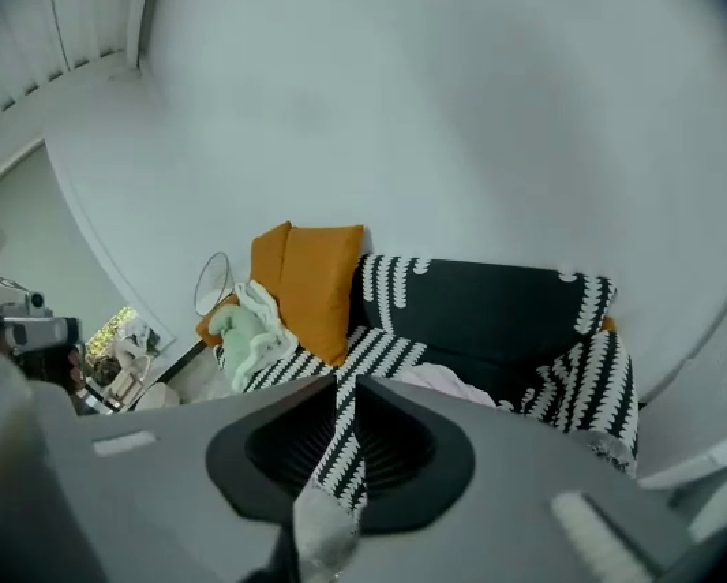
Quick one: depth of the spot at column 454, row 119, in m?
0.383
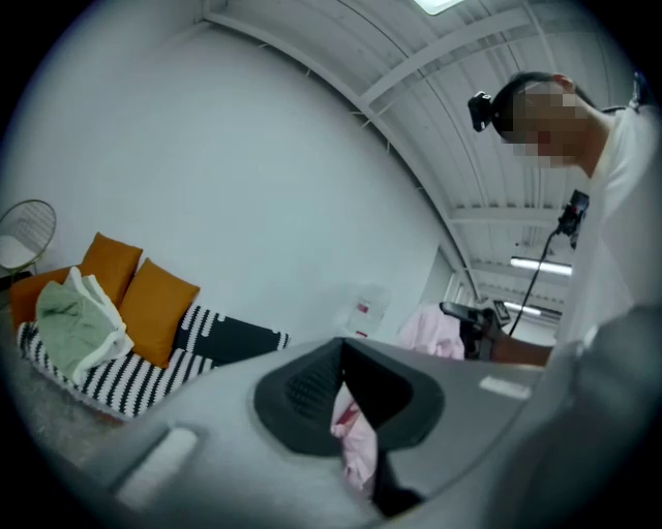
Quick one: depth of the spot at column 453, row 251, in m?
2.901
